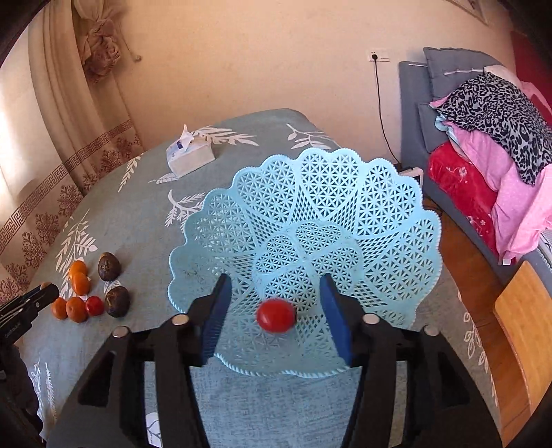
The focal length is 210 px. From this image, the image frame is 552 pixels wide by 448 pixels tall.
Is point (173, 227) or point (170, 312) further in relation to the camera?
point (173, 227)

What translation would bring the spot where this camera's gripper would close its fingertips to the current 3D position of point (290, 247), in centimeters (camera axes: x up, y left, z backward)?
(1.6, -1.6, -7.7)

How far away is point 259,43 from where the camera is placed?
815mm

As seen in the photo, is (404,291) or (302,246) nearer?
(404,291)

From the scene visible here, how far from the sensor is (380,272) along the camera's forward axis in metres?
0.152

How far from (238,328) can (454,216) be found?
54.79 inches

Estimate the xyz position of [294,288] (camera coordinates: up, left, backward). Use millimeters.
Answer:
(-53, -17, -175)

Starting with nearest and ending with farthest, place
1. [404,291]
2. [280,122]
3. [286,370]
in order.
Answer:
1. [286,370]
2. [404,291]
3. [280,122]

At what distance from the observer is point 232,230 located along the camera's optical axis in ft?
0.722

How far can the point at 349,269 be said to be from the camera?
0.172 metres

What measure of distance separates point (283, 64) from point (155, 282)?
118.8 centimetres

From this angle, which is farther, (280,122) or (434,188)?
(434,188)

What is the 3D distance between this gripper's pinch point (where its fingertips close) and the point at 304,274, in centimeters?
5.9

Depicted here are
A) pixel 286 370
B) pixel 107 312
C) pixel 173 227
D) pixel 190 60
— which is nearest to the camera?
pixel 286 370

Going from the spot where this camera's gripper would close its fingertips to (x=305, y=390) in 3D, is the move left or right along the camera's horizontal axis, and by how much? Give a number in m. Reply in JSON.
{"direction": "right", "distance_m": 0.021}

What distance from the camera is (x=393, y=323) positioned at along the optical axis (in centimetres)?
9.8

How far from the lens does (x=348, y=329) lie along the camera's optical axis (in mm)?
71

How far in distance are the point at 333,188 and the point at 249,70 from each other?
1.073 metres

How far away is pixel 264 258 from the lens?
0.681ft

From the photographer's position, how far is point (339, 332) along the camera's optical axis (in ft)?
0.255

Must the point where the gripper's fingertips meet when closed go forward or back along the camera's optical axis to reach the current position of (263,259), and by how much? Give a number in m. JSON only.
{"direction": "forward", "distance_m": 0.078}

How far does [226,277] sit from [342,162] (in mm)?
166

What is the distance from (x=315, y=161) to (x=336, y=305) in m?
0.172

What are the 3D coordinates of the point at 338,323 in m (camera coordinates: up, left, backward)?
(-0.041, -0.028, -0.081)

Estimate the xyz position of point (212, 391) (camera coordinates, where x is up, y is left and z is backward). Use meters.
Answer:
(-0.126, 0.047, -0.120)

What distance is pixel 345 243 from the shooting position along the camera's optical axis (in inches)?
7.55

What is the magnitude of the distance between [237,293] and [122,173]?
24.00 inches
